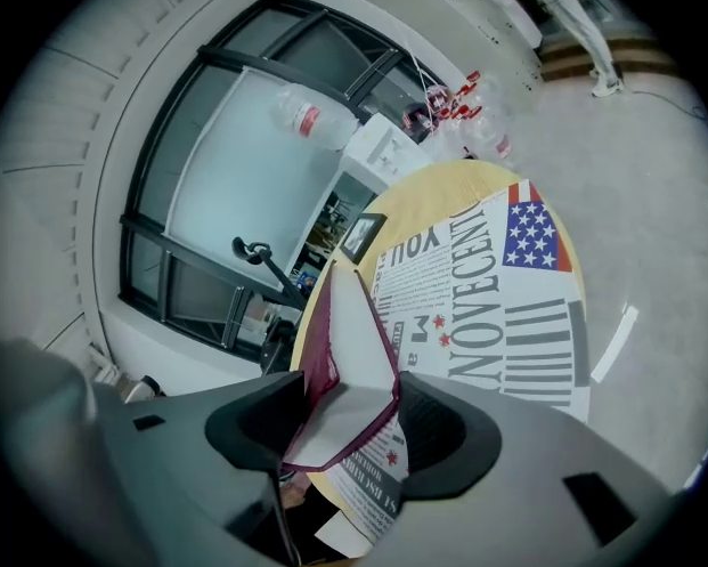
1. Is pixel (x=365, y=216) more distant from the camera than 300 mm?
yes
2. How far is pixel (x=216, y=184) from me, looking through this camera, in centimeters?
107.8 cm
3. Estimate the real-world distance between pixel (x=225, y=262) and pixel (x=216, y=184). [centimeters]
67.6 cm
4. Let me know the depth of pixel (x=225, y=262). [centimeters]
134.8 cm
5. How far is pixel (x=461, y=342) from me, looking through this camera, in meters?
0.088 m
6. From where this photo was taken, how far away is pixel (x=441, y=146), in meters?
1.035 m
